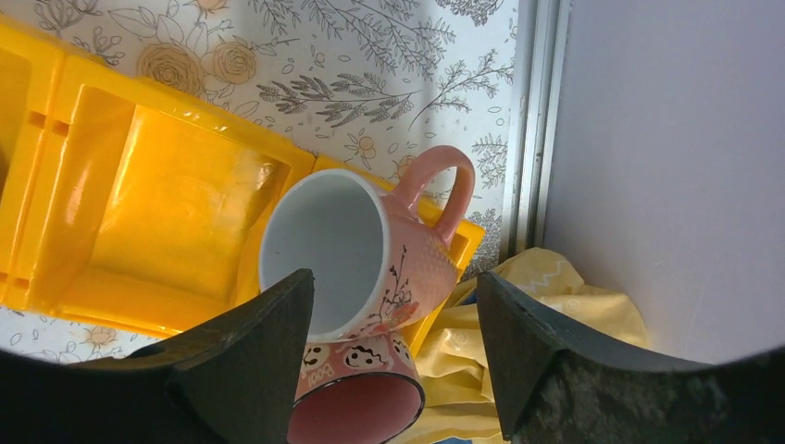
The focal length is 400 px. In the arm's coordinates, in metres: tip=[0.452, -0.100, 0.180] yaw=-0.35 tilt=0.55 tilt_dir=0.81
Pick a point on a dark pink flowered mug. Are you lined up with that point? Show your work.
Dark pink flowered mug: pixel (347, 231)
Going straight down, the gripper lands at: (383, 254)
Offset right in the picture ≈ -0.011 m
Offset up in the picture ≈ -0.003 m
Picture right, in the arm's axes = (cos(yaw), sin(yaw)) = (cos(-0.35), sin(-0.35)) = (0.939, -0.343)
Picture up, in the arm's axes = (-sin(yaw), cos(yaw)) = (0.343, 0.939)
Move = offset right * picture right + offset up * picture up = -0.011 * (0.939, -0.343) + (-0.003) * (0.343, 0.939) = (-0.011, 0.001) m
Goal = tip + move = (0.452, -0.100) + (-0.011, 0.001) = (0.441, -0.099) m
Length of the move = sqrt((-0.011)^2 + 0.001^2) = 0.011 m
Lined up (within 0.02 m)? 0.011 < 0.02, so yes
